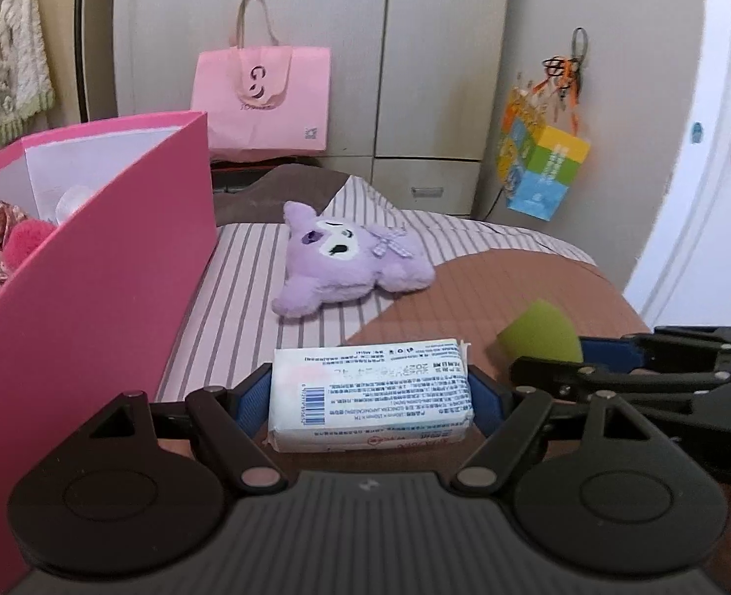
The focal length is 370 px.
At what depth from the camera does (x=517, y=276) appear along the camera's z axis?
0.29 metres

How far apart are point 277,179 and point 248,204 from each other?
7.0 cm

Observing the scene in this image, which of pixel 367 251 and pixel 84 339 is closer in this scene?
pixel 84 339

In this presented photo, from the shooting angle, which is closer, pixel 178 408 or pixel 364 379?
pixel 178 408

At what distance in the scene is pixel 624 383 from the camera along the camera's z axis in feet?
0.34

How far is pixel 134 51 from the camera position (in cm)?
61.3

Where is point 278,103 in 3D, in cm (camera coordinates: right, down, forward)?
(-18.8, -41.4, 69.6)

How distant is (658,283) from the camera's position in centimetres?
52.0

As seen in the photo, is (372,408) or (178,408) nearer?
(178,408)

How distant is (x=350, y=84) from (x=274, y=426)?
0.90 m

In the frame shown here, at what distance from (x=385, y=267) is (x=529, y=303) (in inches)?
4.55

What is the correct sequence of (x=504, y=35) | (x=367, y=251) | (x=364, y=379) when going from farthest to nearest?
(x=504, y=35), (x=367, y=251), (x=364, y=379)

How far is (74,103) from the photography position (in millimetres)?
706

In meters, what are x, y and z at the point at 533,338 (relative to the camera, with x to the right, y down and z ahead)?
(0.086, 0.022, 0.174)

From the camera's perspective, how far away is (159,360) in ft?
0.57

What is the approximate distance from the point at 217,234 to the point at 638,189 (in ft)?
2.04

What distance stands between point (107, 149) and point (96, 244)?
177mm

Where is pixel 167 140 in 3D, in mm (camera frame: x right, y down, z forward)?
(-105, -82, 162)

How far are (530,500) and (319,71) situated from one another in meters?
0.84

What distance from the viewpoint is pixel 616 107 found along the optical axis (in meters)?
0.48

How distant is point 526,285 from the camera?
0.28m

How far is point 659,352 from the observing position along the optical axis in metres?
0.15

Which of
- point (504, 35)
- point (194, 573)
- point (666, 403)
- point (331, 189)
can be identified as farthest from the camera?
point (504, 35)
